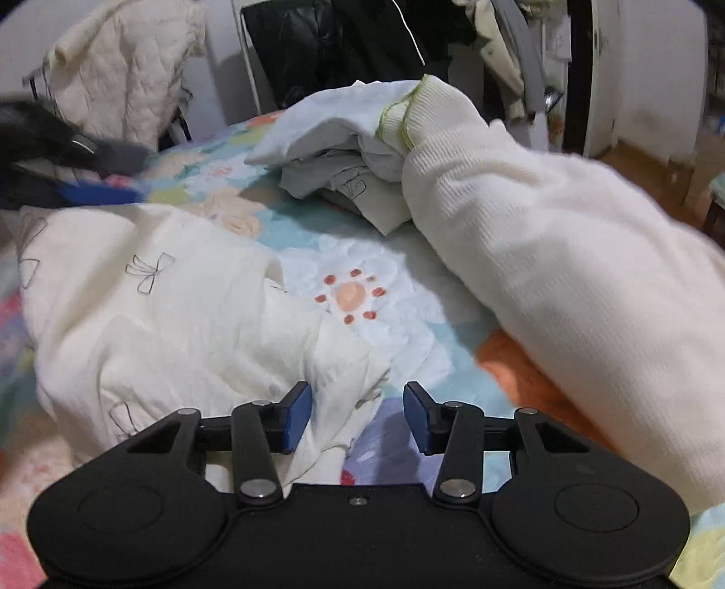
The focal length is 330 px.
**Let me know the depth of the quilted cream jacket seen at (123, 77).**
671 mm

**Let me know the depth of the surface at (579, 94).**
1275 mm

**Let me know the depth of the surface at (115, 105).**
722 mm

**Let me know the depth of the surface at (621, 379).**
124 mm

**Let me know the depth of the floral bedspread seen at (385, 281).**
249 mm

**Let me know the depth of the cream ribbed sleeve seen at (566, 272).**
153 mm

